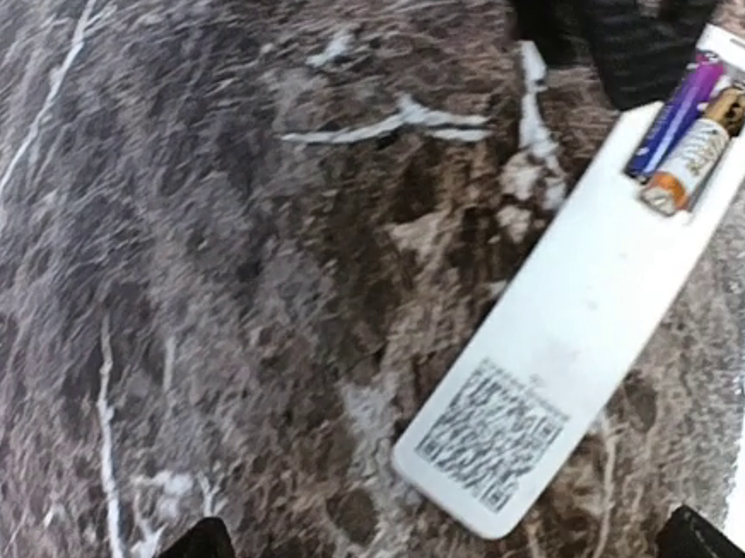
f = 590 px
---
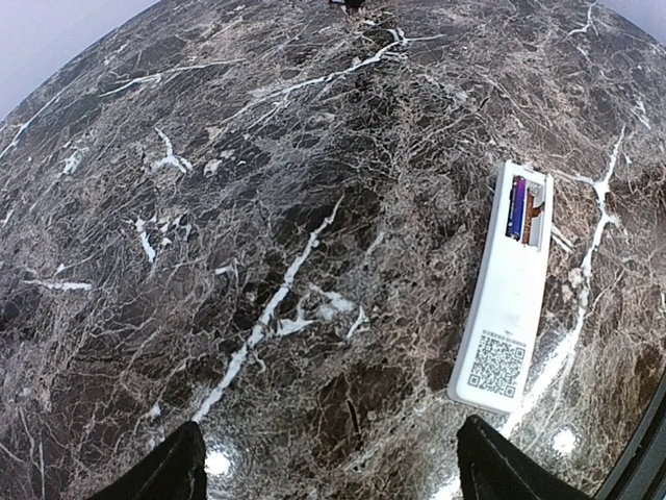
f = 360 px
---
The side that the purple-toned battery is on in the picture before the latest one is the right.
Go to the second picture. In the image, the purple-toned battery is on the right.
